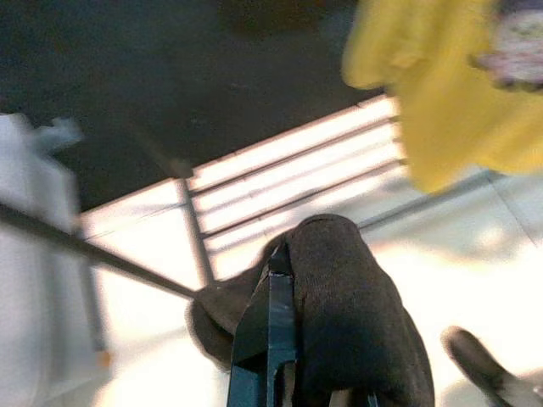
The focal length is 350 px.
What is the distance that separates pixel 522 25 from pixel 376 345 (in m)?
0.362

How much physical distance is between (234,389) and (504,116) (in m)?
0.426

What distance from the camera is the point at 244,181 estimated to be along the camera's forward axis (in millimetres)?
852

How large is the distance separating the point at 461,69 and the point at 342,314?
0.379 meters

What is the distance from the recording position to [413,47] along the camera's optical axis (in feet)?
1.166

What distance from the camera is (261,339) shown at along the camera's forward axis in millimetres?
71

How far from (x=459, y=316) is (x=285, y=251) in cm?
68.9

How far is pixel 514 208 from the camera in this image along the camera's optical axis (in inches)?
27.94

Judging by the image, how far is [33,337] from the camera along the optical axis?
18.72 inches

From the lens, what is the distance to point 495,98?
36.7 centimetres

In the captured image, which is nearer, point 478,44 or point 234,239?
point 478,44

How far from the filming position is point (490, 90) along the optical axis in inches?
14.29

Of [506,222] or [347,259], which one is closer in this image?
[347,259]

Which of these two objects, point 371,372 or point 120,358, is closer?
point 371,372

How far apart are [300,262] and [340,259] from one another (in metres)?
0.011

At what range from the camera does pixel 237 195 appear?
2.743ft

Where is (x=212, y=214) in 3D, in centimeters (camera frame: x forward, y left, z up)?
(82.7, 14.6, -3.3)

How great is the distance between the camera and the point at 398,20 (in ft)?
1.099

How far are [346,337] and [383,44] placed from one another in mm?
365

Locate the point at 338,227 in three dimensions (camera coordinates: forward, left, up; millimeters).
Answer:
(119, -23, -9)

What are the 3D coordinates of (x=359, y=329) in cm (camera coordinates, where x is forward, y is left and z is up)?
(7.5, -1.9, -2.8)

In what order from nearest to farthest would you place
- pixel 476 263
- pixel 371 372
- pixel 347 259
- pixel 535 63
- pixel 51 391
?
1. pixel 371 372
2. pixel 347 259
3. pixel 535 63
4. pixel 51 391
5. pixel 476 263

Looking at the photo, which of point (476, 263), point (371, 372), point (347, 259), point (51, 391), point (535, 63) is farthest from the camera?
point (476, 263)
